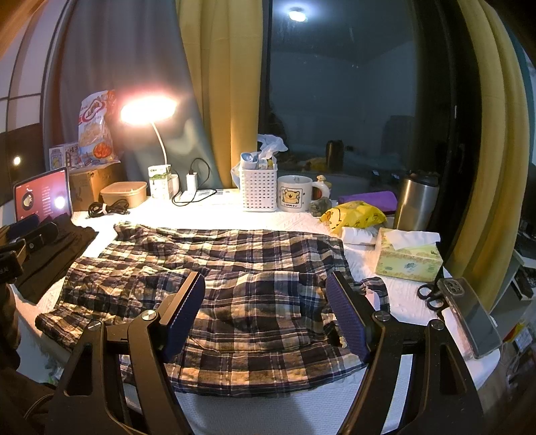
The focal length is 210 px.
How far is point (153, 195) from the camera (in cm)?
57.7
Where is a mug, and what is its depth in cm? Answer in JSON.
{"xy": [295, 194], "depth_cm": 52.7}
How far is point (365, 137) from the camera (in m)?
0.81
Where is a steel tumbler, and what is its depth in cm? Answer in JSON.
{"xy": [415, 204], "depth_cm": 31.6}
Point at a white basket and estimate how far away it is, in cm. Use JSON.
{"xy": [258, 189], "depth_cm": 52.7}
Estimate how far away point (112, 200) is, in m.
0.53
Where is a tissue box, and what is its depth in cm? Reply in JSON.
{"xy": [407, 259], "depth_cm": 26.9}
